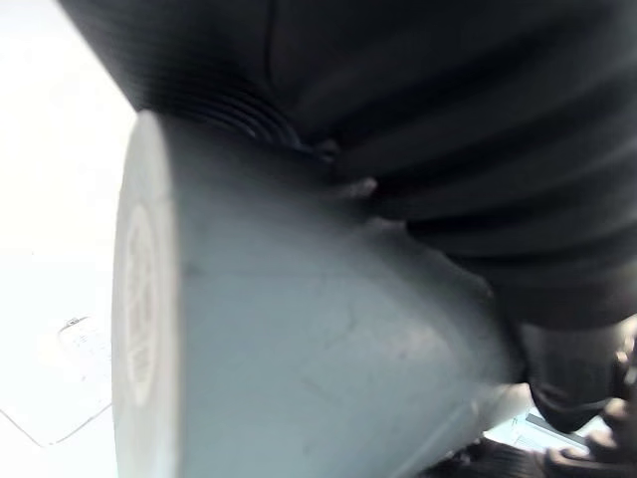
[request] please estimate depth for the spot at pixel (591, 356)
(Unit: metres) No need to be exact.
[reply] 0.07 m.
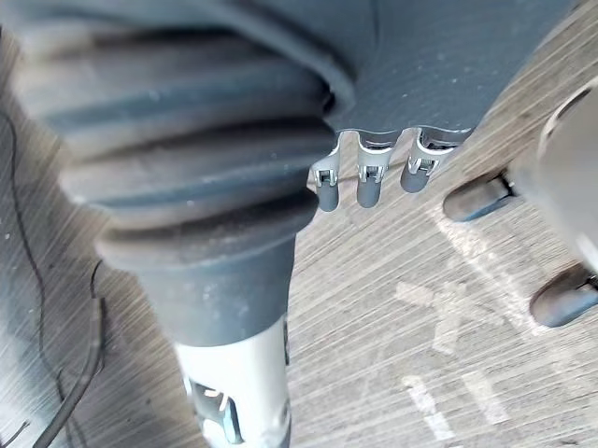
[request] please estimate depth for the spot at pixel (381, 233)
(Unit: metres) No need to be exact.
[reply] 0.62 m.
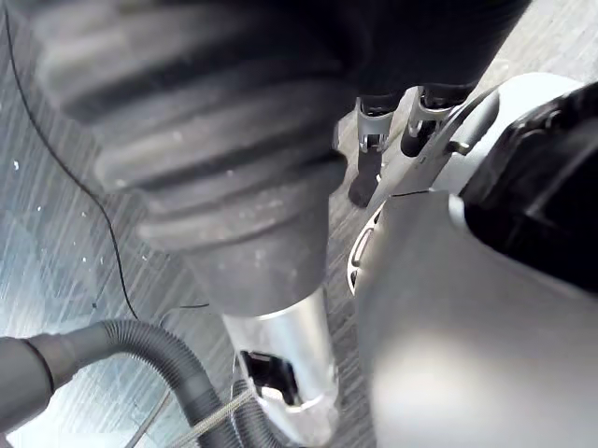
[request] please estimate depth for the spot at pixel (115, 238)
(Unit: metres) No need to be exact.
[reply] 0.77 m.
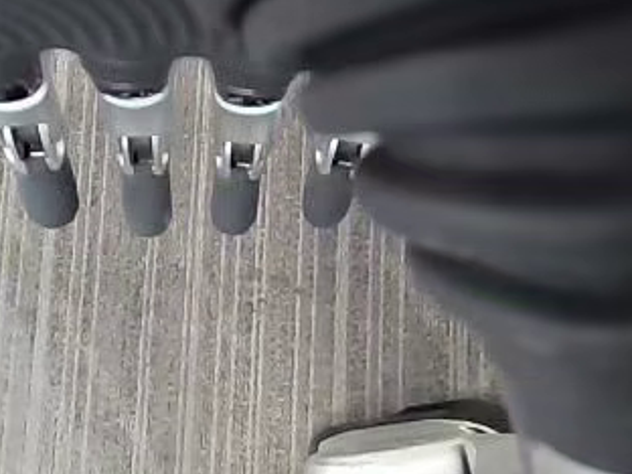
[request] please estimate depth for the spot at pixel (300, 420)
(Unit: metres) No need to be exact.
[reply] 0.59 m.
